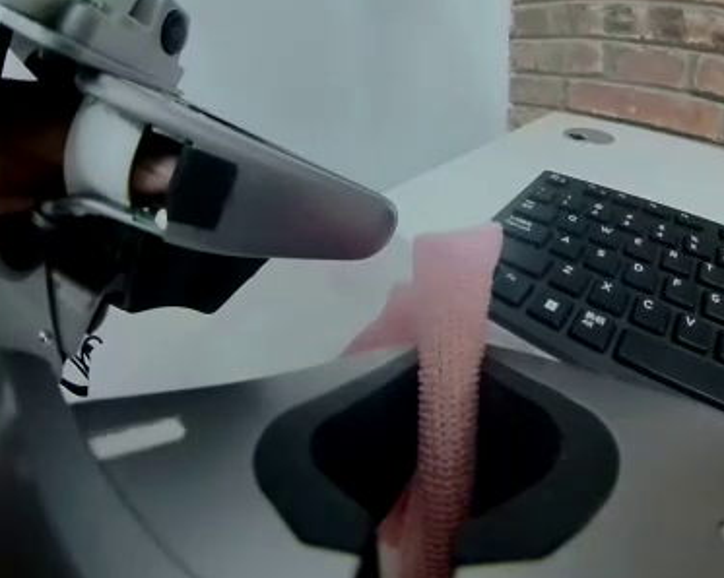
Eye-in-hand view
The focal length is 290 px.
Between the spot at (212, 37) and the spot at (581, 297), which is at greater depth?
The spot at (212, 37)
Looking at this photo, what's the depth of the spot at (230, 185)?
Approximately 7 centimeters
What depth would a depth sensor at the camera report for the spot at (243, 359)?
Approximately 16 centimeters
